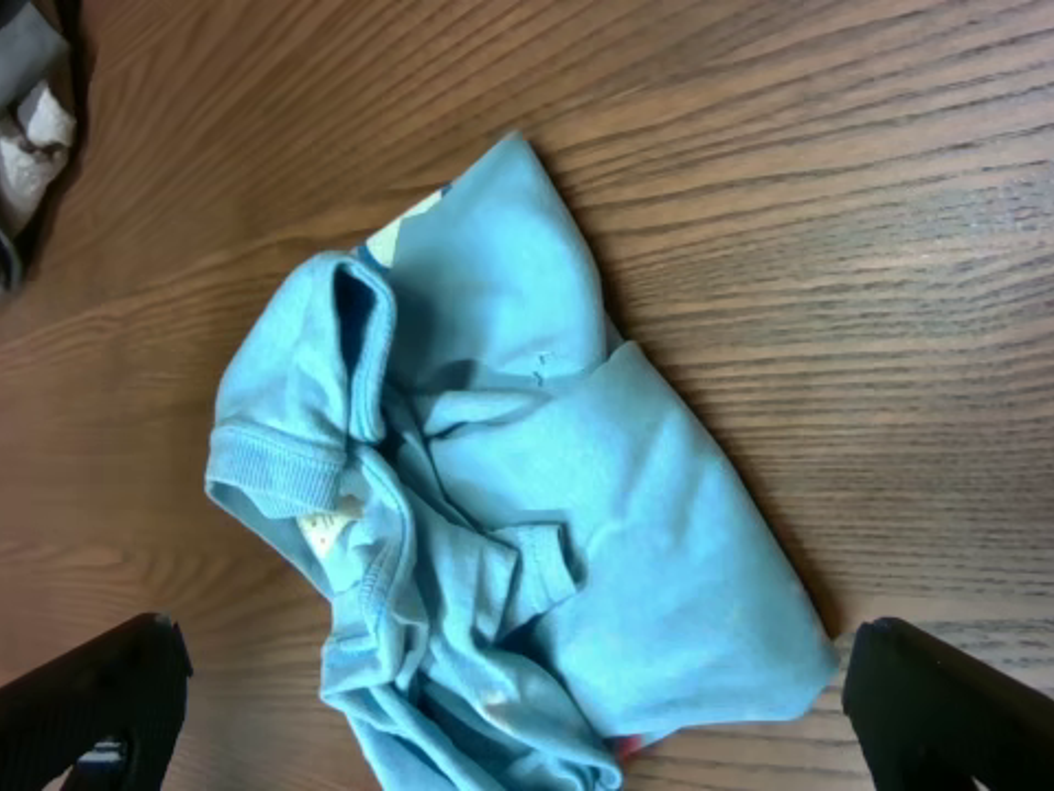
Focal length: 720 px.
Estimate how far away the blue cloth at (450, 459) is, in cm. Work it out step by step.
Physical size ≈ 17.9 cm
Edge pixels: (324, 253), (620, 734)
Size in pixels = √((620 − 324)² + (734 − 253)²) = 565 px
Depth = focal length × physical size ÷ size in pixels = 720 × 17.9 ÷ 565 = 22.8 cm
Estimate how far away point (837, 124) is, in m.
0.196
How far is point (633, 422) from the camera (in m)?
0.211
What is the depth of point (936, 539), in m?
0.194
